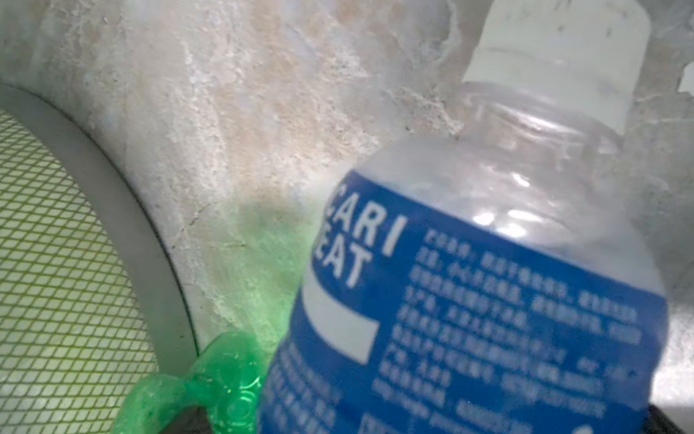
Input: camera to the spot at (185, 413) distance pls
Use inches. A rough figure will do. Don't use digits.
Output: Four inches.
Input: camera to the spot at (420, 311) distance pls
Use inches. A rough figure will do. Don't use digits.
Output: Three inches.
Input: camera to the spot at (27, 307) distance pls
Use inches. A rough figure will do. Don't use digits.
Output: Seven inches.
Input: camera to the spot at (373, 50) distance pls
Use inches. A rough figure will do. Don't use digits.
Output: Five inches.
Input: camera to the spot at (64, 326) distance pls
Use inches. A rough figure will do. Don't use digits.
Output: Seven inches.
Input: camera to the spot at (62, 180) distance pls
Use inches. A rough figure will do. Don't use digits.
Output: Seven inches.
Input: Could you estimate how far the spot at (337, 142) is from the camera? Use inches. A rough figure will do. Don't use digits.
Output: Six inches.
